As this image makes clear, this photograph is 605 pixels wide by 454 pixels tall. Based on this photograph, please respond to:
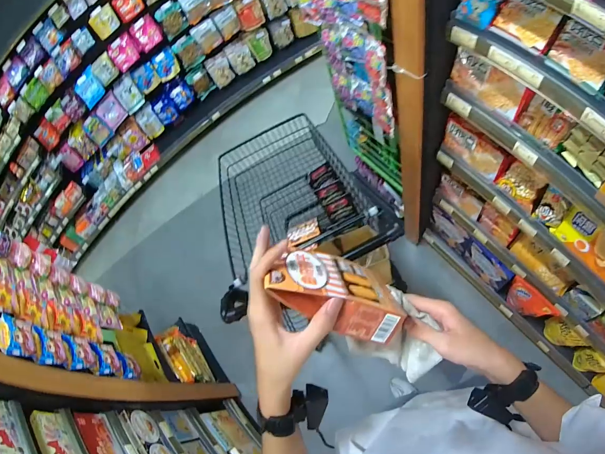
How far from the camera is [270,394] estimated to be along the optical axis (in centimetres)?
33.5

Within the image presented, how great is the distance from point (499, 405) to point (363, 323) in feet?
0.705

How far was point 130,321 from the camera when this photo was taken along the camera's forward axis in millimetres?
1242

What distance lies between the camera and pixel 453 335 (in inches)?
12.63

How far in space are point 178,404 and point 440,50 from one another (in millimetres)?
1527

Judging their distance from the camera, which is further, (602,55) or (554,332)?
(554,332)

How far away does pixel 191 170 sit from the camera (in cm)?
215.8

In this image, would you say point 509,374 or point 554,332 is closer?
point 509,374

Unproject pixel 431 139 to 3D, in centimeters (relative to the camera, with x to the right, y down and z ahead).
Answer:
(38.2, -27.1, 90.0)

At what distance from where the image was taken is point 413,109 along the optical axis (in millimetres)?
793

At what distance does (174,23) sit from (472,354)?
2.322m

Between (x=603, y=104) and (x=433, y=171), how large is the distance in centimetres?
70.0

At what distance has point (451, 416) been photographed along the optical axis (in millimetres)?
417

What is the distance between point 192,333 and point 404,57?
1.701 meters

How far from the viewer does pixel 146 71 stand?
1.888 m

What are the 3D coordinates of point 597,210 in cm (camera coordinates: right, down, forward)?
(64.4, -3.4, 49.2)

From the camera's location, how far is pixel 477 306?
1411 mm

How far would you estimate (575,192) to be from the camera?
540mm

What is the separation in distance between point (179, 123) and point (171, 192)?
0.659 meters

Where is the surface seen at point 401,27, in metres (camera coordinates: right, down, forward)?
(0.185, -0.433, 0.578)
